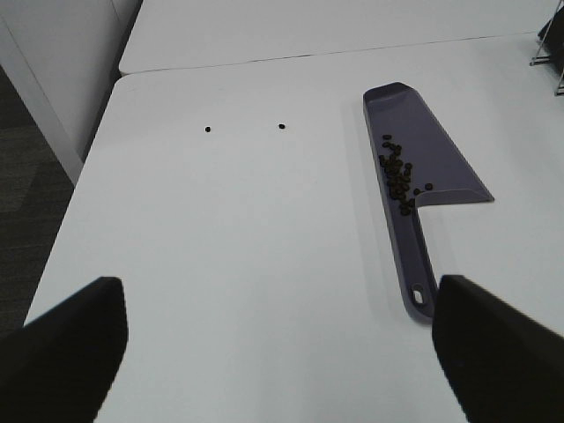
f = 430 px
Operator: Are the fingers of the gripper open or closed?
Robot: Open
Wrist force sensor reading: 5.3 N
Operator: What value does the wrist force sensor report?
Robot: The wrist force sensor reports 5.3 N.
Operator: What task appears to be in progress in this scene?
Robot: Collecting small dark pieces in a dustpan
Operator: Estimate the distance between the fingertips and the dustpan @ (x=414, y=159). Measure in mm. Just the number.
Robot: 430
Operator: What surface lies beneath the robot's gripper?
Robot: A white tabletop
